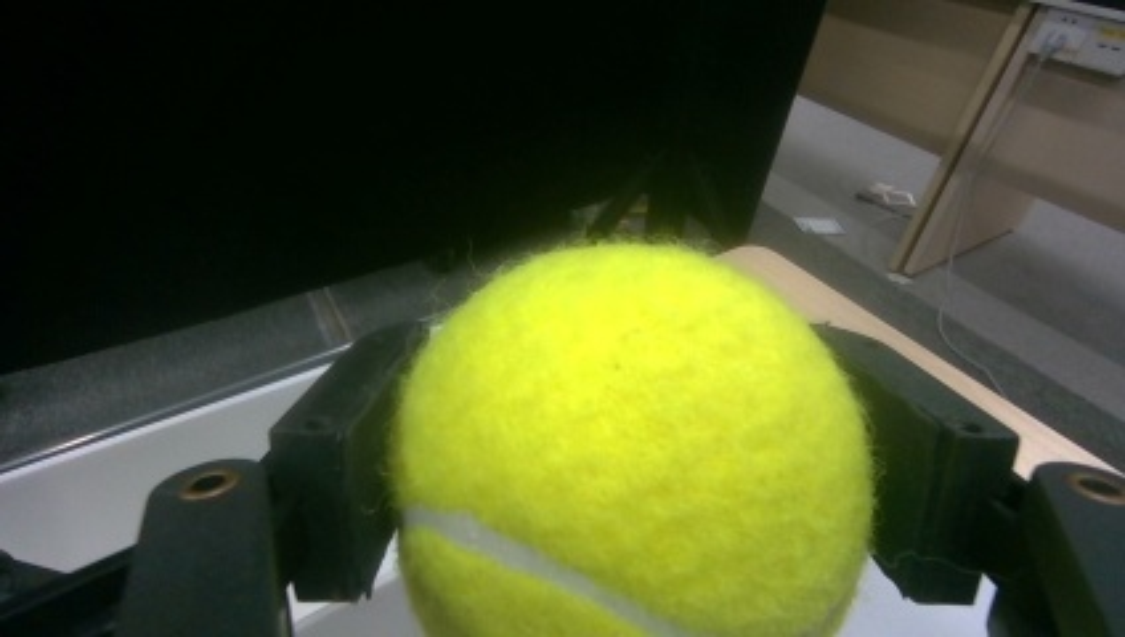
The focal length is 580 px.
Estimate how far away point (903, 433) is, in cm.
7.5
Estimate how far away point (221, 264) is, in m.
1.101
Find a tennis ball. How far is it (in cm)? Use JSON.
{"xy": [630, 457], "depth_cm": 5.9}
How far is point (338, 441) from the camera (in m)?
0.065
